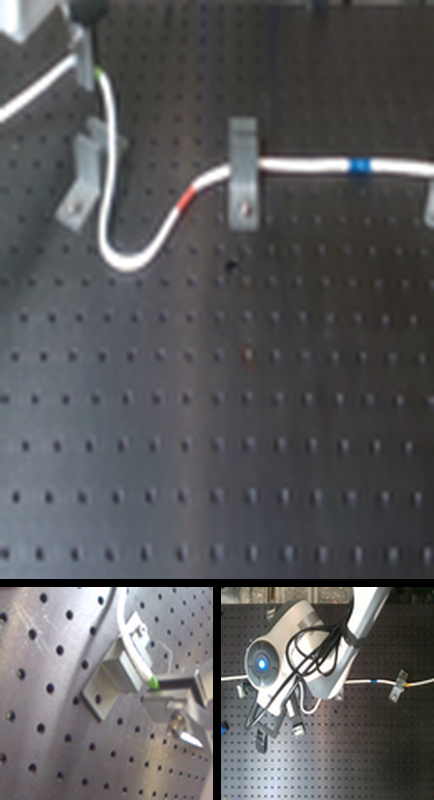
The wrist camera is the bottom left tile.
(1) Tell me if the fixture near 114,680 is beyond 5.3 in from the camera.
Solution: Yep
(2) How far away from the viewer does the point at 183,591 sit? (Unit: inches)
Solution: Approx. 10.3 in
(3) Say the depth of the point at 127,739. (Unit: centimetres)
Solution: Approx. 20.4 cm
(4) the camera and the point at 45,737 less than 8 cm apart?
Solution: Nope
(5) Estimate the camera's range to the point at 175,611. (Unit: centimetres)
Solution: Approx. 25.0 cm
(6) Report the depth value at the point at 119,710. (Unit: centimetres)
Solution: Approx. 19.7 cm
